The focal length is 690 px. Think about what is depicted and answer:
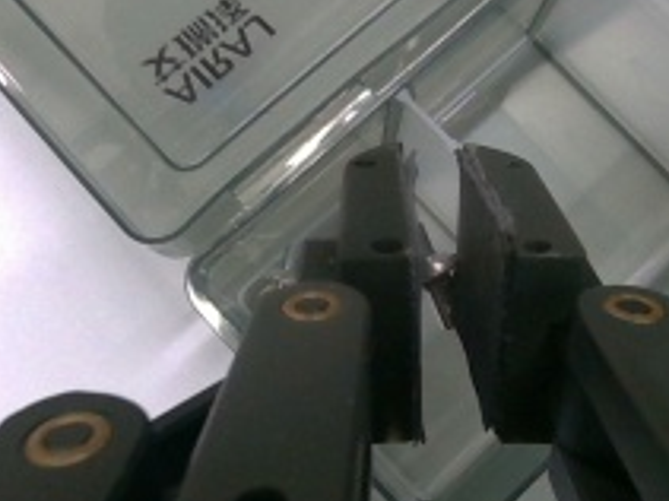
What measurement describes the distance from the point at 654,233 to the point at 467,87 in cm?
5.6

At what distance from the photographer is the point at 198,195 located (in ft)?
0.461

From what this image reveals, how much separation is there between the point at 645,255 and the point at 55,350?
13.4 centimetres

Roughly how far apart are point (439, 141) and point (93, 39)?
87mm

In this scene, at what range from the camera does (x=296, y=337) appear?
0.075 metres

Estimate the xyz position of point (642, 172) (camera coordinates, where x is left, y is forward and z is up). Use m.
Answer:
(-0.073, 0.159, 0.019)

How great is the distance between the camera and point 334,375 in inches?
2.72

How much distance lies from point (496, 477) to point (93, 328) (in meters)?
0.094

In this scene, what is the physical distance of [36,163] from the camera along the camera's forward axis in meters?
0.162

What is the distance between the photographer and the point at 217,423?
64 mm

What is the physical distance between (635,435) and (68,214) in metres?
0.133

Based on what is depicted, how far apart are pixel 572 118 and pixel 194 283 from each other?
3.88 inches

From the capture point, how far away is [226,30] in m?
0.150

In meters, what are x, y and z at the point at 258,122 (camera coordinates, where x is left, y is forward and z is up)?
(0.015, 0.142, 0.026)

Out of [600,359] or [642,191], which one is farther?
[642,191]

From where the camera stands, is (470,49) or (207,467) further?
(470,49)

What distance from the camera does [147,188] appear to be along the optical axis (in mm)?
146

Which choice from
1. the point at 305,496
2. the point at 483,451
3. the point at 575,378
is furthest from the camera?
the point at 483,451

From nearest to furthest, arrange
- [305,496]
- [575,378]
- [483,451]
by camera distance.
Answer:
[305,496] < [575,378] < [483,451]

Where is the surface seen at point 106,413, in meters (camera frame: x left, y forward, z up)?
(0.022, 0.068, -0.016)

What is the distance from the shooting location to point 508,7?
0.160 meters

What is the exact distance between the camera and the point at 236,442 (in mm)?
61

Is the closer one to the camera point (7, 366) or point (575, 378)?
point (575, 378)
